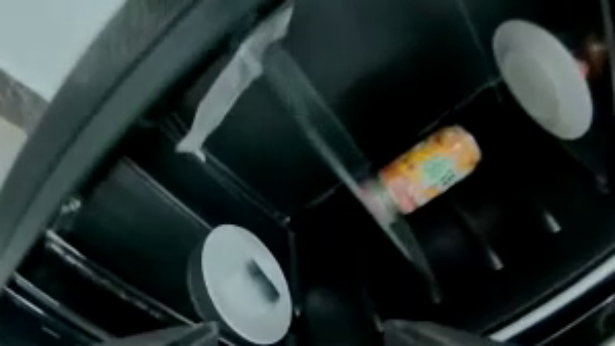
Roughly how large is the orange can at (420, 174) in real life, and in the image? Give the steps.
True span: about 11.4 cm
Opposite edges: (388, 196), (474, 139)
Span in the image = sqrt((474 - 388)^2 + (196 - 139)^2) = 103 px
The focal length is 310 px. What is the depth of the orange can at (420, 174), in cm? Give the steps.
Depth = focal length * true span / span in the image = 310 * 11.4 / 103 = 34.3 cm
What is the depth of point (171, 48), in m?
0.103
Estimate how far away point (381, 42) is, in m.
0.357
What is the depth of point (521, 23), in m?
0.255
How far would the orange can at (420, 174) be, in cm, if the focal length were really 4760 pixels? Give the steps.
Depth = focal length * true span / span in the image = 4760 * 11.4 / 103 = 526.8 cm
